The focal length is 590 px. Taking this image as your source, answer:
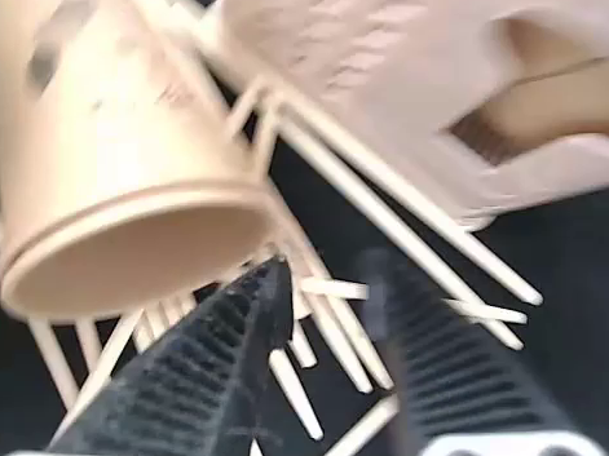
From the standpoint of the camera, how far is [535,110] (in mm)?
155

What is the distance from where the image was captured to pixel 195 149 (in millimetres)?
155

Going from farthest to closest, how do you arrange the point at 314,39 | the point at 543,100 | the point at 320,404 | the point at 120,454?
the point at 320,404 > the point at 314,39 > the point at 543,100 > the point at 120,454

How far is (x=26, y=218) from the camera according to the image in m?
0.146

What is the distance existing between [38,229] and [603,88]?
0.136m

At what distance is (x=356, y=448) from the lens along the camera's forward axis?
22.9cm

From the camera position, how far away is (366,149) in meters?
0.239

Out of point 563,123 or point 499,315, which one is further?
point 499,315

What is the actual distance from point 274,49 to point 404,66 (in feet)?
0.215

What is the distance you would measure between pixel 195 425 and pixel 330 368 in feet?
0.479

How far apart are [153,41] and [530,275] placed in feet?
0.596

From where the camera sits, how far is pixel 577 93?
139 millimetres

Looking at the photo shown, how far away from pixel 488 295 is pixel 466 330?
0.498ft

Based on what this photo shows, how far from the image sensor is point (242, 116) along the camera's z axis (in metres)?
0.235

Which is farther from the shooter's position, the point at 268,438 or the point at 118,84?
the point at 268,438

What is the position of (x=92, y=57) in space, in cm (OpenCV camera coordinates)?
(-5.9, -4.8, 16.5)

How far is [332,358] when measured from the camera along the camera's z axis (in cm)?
23.3

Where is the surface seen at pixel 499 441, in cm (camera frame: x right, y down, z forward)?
(2.7, 2.9, 8.2)

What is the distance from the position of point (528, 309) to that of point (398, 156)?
0.091 m

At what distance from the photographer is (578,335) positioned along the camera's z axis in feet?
0.837

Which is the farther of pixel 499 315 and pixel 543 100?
pixel 499 315

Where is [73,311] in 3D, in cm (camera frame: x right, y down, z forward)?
(-6.4, 2.3, 17.0)

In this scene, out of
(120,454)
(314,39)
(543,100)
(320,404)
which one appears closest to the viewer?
(120,454)
